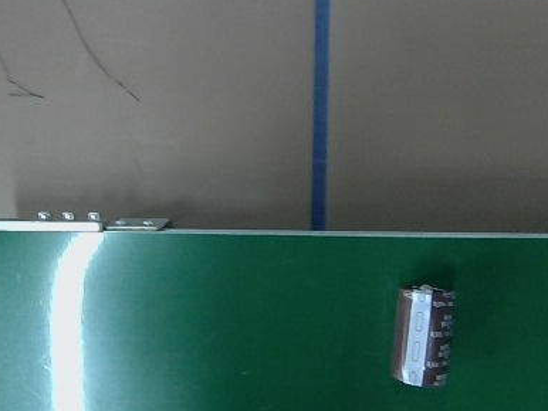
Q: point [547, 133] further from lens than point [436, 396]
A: yes
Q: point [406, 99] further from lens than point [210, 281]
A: yes
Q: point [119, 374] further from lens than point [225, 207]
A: no
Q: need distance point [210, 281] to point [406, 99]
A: about 18.5 centimeters
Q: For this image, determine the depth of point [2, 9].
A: about 42.6 centimeters
